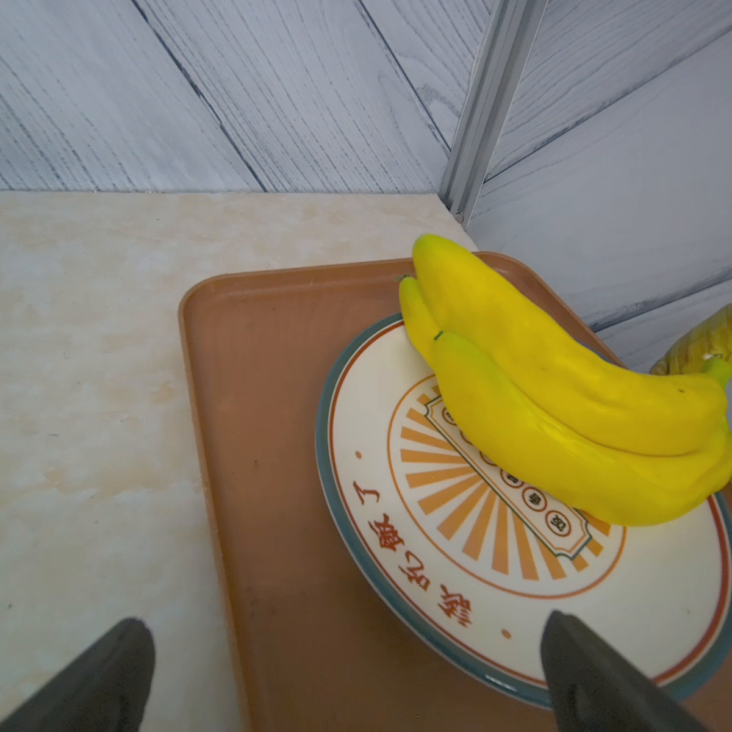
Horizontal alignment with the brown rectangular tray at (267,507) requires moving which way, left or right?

left

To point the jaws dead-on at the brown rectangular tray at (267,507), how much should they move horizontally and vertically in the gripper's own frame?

1.5 inches to the left, then 1.6 inches down

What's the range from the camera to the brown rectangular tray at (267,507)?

roughly 7.1 inches

